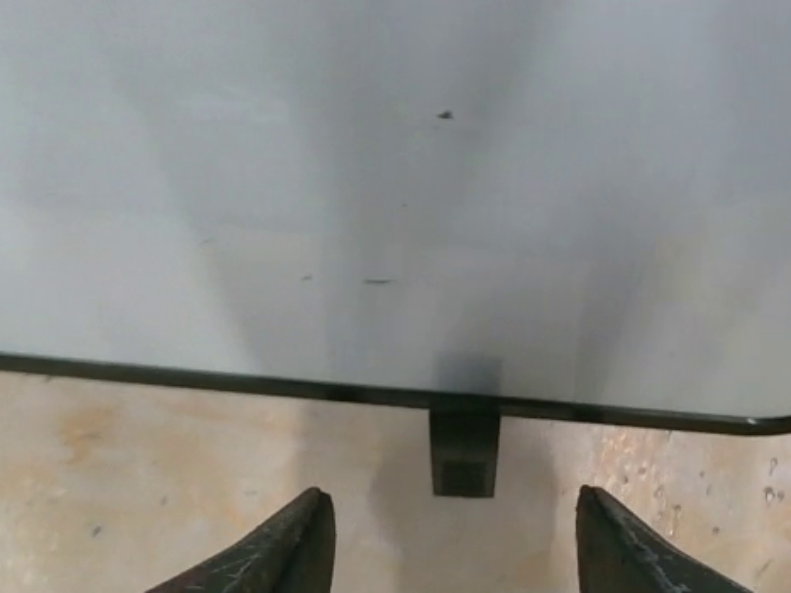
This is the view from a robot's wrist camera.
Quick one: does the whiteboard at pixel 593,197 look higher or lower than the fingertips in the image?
Higher.

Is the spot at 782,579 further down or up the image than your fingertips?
Down.

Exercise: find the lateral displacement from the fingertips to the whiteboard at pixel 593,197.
Right: 1.9 centimeters.

